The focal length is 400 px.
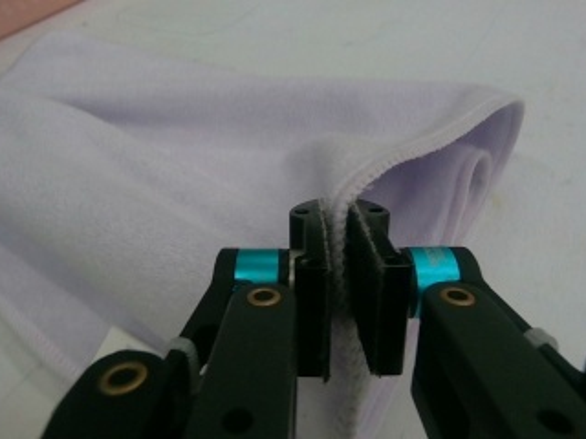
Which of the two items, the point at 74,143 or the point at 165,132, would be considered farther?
the point at 165,132

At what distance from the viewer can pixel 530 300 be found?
0.15m

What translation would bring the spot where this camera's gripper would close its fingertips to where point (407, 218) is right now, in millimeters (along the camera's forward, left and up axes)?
(44, -36, 7)

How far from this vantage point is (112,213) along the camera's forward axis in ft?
0.54

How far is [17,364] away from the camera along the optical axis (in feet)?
0.53

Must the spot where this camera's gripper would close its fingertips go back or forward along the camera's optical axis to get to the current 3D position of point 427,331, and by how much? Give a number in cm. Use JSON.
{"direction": "back", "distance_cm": 4.5}

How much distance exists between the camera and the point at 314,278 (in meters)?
0.08

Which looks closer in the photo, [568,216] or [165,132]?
[568,216]

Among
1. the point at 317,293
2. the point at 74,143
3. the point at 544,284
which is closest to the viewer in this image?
the point at 317,293

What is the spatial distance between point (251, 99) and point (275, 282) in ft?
0.49

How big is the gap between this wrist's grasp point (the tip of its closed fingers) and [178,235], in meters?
0.07

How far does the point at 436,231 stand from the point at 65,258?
153 mm

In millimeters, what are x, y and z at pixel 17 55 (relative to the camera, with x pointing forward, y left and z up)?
(373, 260, 155)

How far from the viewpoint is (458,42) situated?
0.28 metres

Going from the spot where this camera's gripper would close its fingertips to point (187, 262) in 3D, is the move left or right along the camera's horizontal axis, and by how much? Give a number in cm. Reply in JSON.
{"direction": "left", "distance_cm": 4.7}

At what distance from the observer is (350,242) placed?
0.10 m

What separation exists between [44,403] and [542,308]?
0.627 ft

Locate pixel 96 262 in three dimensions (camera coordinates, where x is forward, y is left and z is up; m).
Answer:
(0.158, 0.078, -0.017)

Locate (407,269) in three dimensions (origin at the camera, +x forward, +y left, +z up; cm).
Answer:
(7.6, -2.2, -1.0)

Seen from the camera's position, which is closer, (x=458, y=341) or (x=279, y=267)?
(x=458, y=341)

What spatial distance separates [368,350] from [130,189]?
13.3 centimetres

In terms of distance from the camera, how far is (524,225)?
0.17 m

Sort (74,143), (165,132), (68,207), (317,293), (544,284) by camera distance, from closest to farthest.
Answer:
(317,293), (544,284), (68,207), (74,143), (165,132)

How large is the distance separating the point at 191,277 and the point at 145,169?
0.07m

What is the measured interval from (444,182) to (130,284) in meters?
0.12

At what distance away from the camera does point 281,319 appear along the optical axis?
0.06m

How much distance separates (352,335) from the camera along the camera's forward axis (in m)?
0.09
